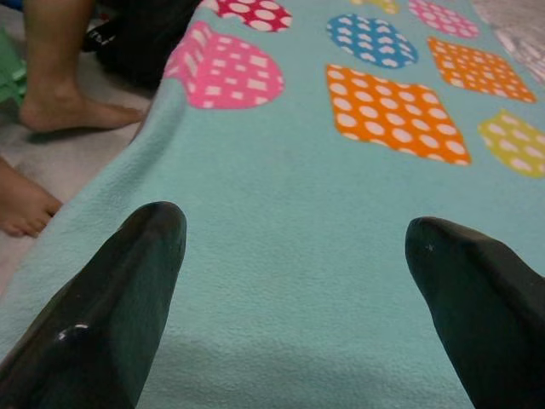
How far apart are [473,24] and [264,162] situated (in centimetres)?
59.5

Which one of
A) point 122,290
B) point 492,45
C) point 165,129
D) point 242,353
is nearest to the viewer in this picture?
point 122,290

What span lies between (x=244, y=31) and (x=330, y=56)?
10.2cm

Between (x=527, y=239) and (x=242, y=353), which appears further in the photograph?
(x=527, y=239)

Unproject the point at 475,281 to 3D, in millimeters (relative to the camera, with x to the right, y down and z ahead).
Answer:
(39, 15, 69)

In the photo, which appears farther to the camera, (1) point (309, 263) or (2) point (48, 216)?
(2) point (48, 216)

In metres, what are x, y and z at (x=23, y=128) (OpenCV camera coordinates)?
(-0.580, -0.174, 0.794)

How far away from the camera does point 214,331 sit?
0.171 metres

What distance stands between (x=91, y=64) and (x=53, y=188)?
0.396 meters

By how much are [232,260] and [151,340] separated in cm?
12.1

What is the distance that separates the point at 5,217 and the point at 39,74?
28.0cm

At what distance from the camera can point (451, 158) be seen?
1.054 ft

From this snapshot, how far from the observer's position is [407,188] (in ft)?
0.905

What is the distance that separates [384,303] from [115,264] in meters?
0.171

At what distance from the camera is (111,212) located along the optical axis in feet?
0.639

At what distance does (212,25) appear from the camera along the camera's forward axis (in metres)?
0.376

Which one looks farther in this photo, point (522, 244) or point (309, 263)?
point (522, 244)

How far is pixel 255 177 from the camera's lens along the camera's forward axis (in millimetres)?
243

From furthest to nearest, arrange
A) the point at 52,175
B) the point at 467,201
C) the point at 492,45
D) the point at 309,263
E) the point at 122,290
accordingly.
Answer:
the point at 52,175
the point at 492,45
the point at 467,201
the point at 309,263
the point at 122,290

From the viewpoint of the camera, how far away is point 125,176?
8.20 inches

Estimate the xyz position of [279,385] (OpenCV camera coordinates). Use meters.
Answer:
(0.001, 0.090, 0.172)

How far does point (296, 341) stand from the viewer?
17.8cm

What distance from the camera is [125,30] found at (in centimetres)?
80.3
